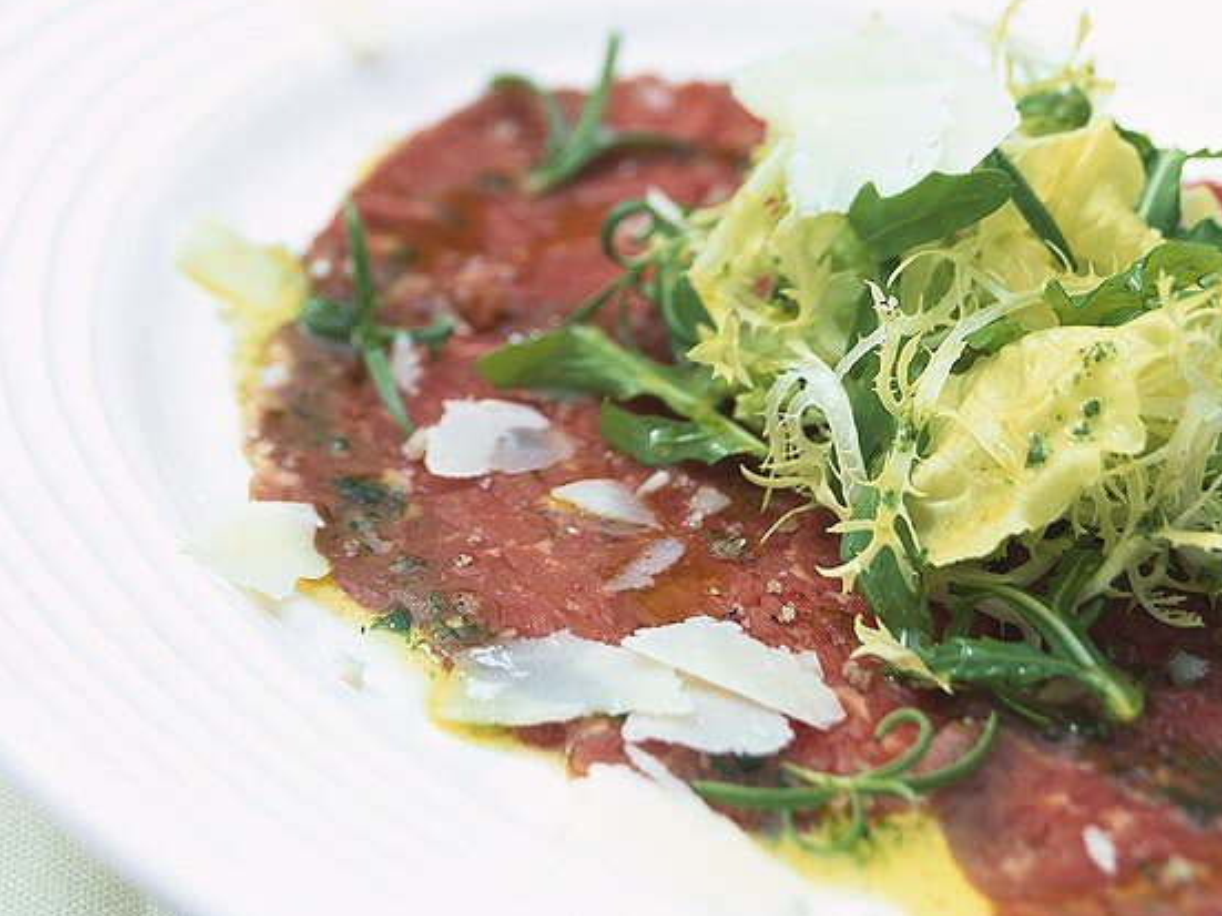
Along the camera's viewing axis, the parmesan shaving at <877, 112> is 23 inches out.
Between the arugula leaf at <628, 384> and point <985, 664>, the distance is 3 inches.
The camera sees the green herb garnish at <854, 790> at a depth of 21 inches.
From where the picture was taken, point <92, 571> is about 21 inches away.
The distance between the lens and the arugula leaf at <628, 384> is 24 inches.
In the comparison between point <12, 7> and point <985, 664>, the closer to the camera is point <985, 664>.
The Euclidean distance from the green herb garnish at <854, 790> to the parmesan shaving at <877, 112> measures 4 inches.
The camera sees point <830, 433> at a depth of 23 inches.
